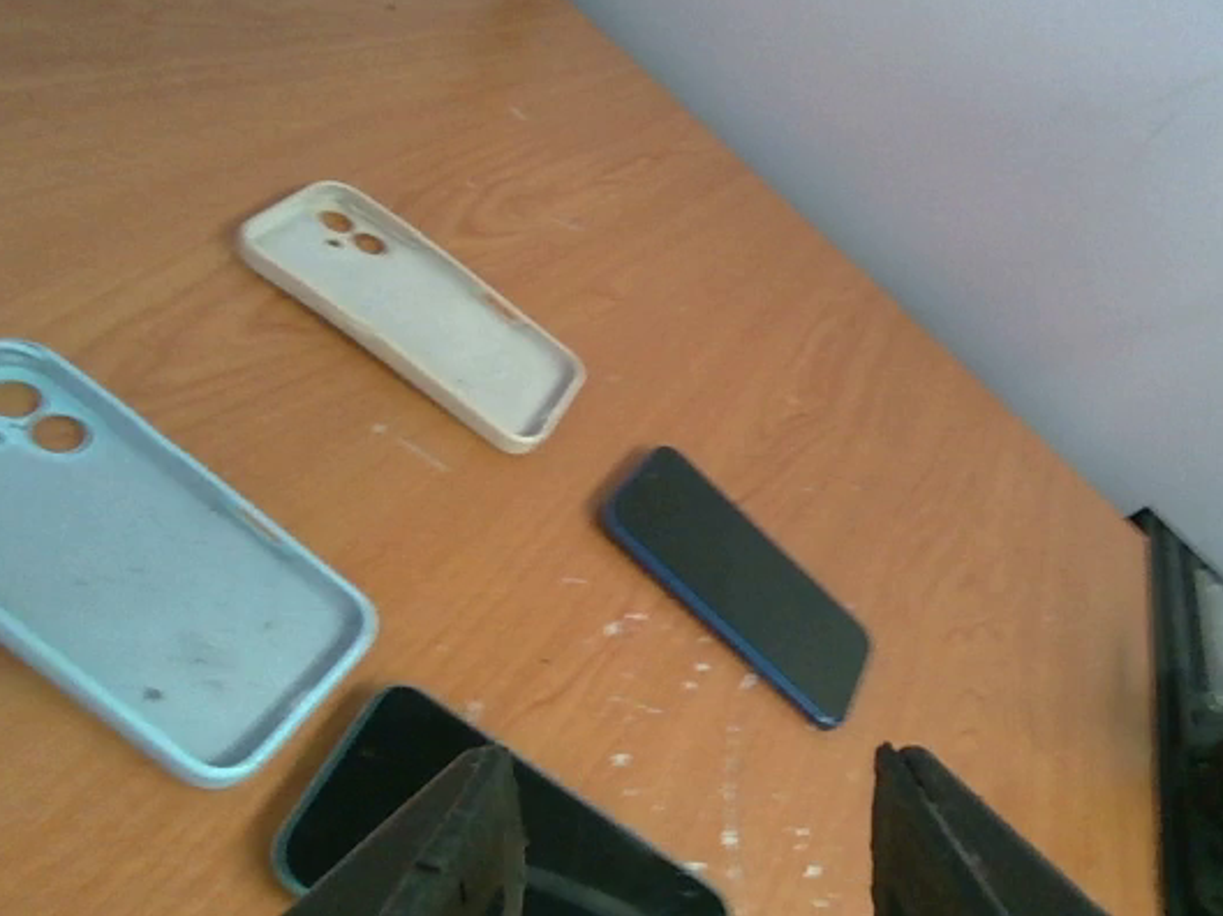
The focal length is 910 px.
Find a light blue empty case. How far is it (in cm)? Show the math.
Location: (123, 553)
Endpoints: (32, 665), (191, 458)
Span in pixels = sqrt((191 - 32)^2 + (665 - 458)^2) = 261 px
True span ≈ 7.9 cm
Distance = focal length * true span / span in pixels = 910 * 7.9 / 261 = 27.5 cm
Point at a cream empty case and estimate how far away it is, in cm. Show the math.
Location: (412, 315)
Endpoints: (272, 204), (563, 416)
Span in pixels = sqrt((563 - 272)^2 + (416 - 204)^2) = 360 px
True span ≈ 15.5 cm
Distance = focal length * true span / span in pixels = 910 * 15.5 / 360 = 39.2 cm
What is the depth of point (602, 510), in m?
0.402
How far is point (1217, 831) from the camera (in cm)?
52.1
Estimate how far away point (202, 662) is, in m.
0.267
